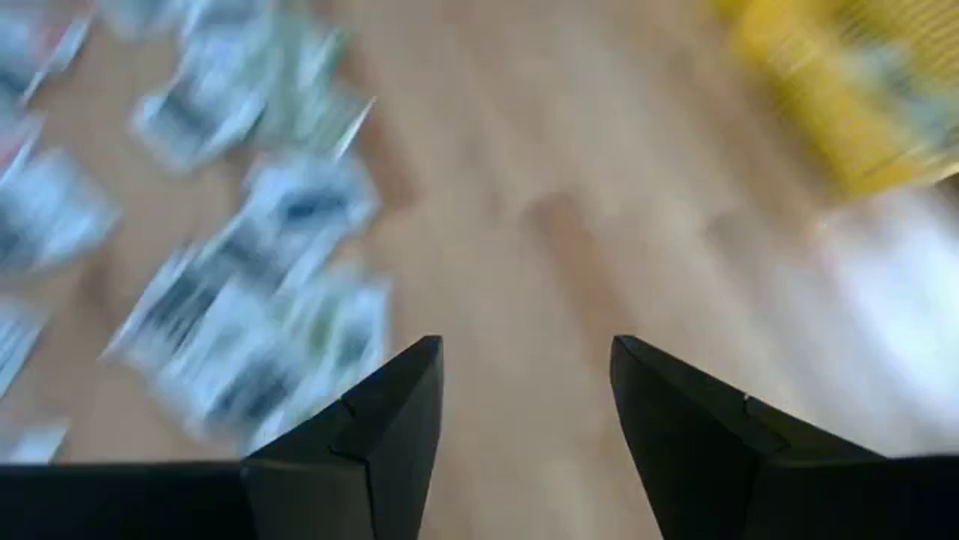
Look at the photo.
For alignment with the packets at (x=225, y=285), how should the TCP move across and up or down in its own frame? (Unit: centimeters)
13.0 left, 2.7 down

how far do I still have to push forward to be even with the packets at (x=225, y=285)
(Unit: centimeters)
10.6

